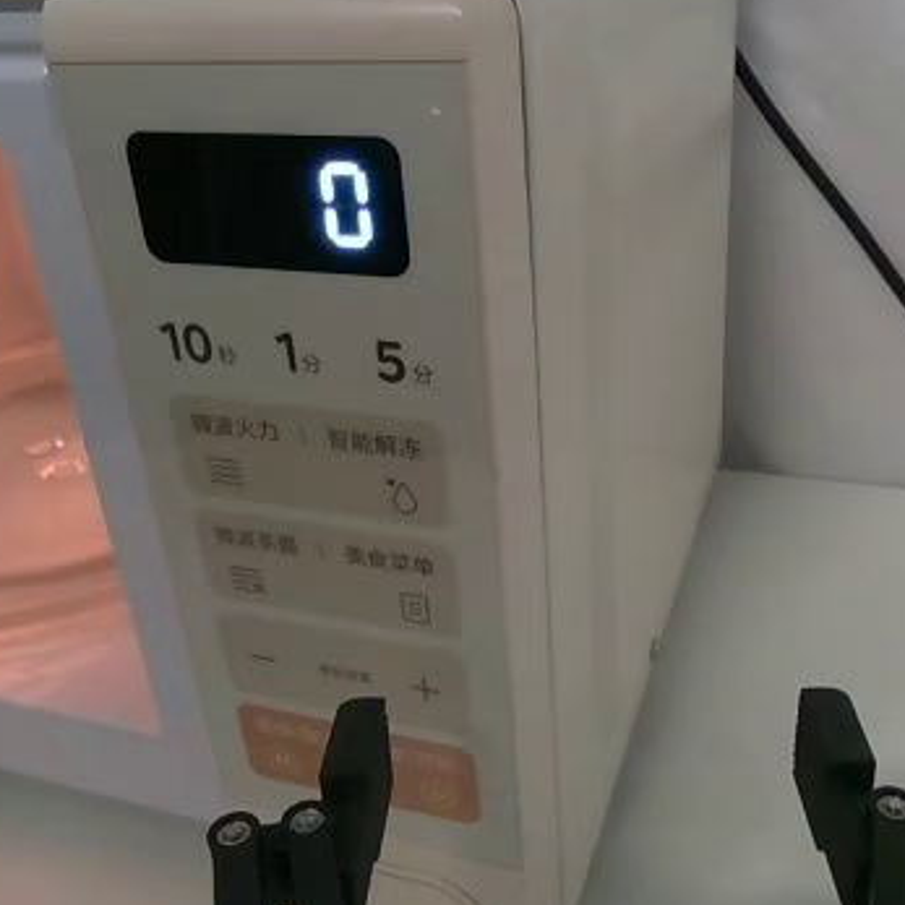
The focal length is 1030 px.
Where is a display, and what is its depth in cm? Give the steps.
Pixel: (259, 202)
Opposite edges: (267, 267), (270, 137)
Span in the image = √((270 − 267)² + (267 − 137)²) = 130 px
Physical span ≈ 2.3 cm
Distance = focal length × physical span / span in the image = 1030 × 2.3 / 130 = 18.2 cm
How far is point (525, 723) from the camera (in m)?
0.21
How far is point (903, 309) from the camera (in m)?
0.45
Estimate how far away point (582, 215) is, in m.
0.21
